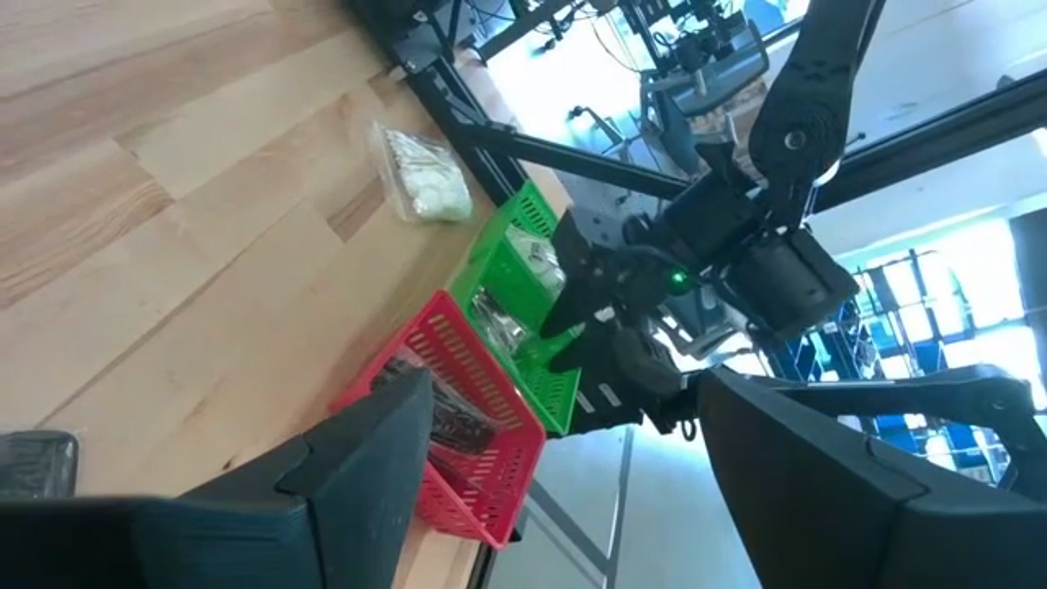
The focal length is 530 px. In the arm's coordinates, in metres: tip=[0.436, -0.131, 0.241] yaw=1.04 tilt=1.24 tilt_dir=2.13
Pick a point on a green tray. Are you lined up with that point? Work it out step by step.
Green tray: pixel (553, 400)
Where the gripper would land if lowered straight down: (93, 547)
Offset right in the picture ≈ 0.285 m
Offset up in the picture ≈ 0.168 m
Picture right, in the arm's axes = (cos(yaw), sin(yaw)) = (cos(1.04), sin(1.04)) = (0.506, 0.862)
Picture up, in the arm's axes = (-sin(yaw), cos(yaw)) = (-0.862, 0.506)
Move = offset right · picture right + offset up · picture up = 0.285 · (0.506, 0.862) + 0.168 · (-0.862, 0.506) = (-0.001, 0.331) m
Target = tip + move = (0.436, -0.131) + (-0.001, 0.331) = (0.435, 0.200) m
Distance to move = √((-0.001)² + 0.331²) = 0.331 m
Lined up (within 0.02 m)? 0.331 ≥ 0.02, so no
